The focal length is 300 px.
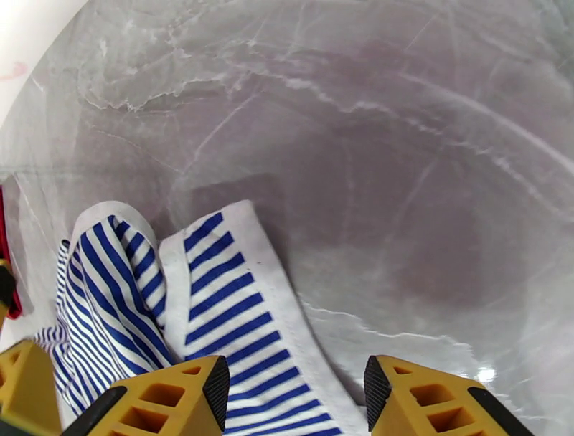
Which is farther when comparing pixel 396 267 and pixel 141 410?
pixel 396 267

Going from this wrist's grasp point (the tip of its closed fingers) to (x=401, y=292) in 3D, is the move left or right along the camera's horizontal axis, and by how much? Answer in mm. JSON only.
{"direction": "right", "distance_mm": 39}

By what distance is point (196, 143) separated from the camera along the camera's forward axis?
0.136m

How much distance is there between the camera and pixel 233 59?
0.412ft

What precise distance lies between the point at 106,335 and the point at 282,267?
3.63 inches

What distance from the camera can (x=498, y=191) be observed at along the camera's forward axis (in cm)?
9.5

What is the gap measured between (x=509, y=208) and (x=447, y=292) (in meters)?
0.042

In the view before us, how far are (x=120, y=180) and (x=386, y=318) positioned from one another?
6.38 inches

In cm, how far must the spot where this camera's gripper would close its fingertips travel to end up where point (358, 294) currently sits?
4.0

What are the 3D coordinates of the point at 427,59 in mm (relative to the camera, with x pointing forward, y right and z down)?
(98, 52, -63)

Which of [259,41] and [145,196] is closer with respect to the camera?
[259,41]

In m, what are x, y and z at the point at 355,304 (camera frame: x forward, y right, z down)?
(0.118, 0.024, 0.034)

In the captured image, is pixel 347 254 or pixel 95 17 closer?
pixel 347 254

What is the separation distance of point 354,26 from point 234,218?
3.77 inches

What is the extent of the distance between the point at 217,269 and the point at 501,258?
117 millimetres

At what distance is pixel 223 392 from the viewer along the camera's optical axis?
0.083 meters

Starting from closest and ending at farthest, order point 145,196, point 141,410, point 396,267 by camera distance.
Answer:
point 141,410 < point 396,267 < point 145,196

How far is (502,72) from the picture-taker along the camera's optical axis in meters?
0.087

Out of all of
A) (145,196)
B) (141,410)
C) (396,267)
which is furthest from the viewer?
(145,196)

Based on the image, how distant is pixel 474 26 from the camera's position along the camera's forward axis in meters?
0.088

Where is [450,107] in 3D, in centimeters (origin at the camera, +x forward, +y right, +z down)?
(9.8, 5.9, -4.3)

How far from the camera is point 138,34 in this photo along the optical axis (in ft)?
0.481

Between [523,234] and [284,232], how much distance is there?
3.93 inches

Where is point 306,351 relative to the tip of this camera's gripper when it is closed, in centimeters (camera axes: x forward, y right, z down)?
(3.6, 0.3, 1.0)

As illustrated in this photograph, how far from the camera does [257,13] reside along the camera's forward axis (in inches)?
4.69

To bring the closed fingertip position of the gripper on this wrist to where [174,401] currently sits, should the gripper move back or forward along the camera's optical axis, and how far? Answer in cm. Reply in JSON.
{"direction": "back", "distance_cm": 2.1}

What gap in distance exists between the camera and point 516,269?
9.4 centimetres
